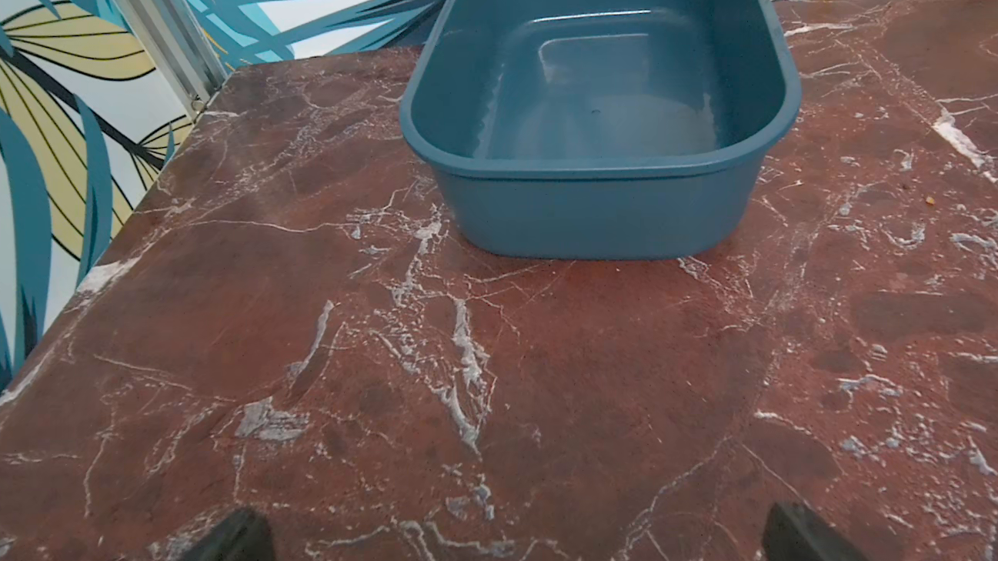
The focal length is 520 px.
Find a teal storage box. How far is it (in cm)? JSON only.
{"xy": [602, 98], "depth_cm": 32.9}
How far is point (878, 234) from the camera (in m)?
0.232
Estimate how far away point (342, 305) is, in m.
0.247
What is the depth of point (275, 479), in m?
0.196
